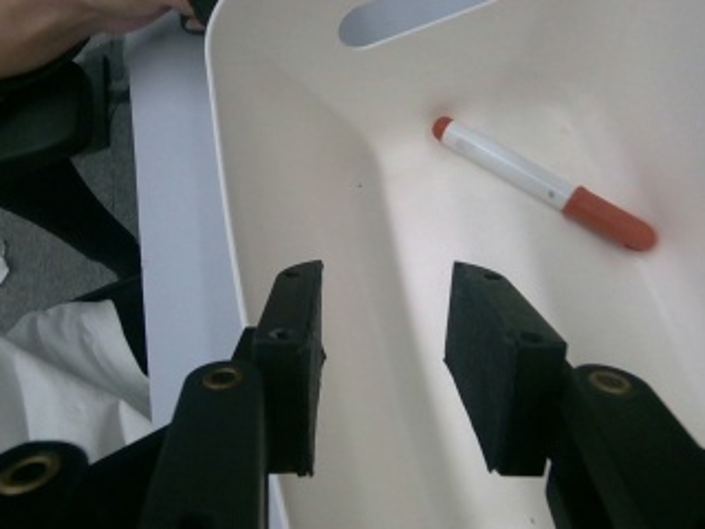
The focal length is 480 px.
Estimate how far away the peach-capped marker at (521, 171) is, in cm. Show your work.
Real size ≈ 13.4 cm
Edge pixels: (434, 123), (651, 244)
Size in pixels = √((651 − 434)² + (244 − 123)²) = 248 px
Depth = focal length × real size / size in pixels = 480 × 13.4 / 248 = 25.9 cm
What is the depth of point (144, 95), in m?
0.373
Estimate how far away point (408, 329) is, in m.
0.267
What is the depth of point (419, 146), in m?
0.296
